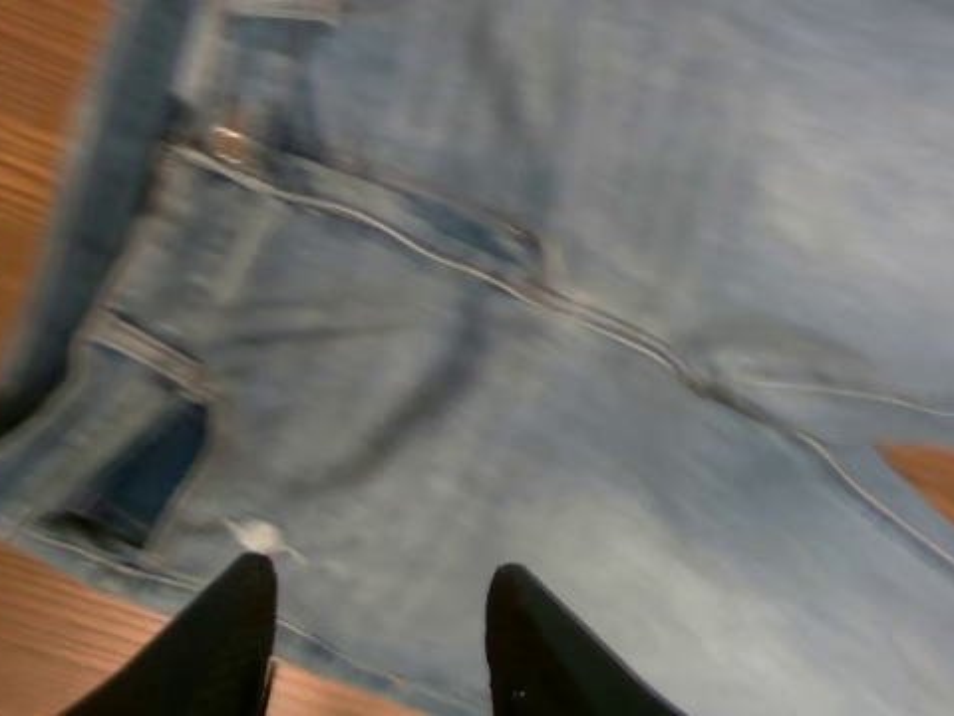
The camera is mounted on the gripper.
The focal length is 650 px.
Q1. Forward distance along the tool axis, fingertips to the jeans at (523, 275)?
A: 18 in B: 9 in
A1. B: 9 in

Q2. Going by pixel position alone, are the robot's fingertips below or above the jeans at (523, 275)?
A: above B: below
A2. B: below

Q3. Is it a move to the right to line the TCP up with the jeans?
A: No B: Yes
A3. B: Yes

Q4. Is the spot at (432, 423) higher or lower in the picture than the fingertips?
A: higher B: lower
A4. A: higher

